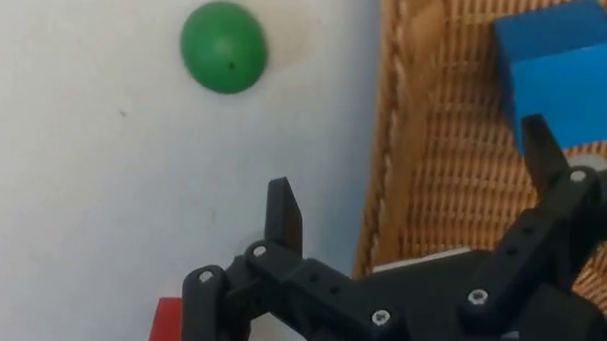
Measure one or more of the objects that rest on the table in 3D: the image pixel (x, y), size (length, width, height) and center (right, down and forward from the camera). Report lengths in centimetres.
green ball: [225, 47], [4.0, 3.6, 4.1], [-3.8, -6.4, 34.7] cm

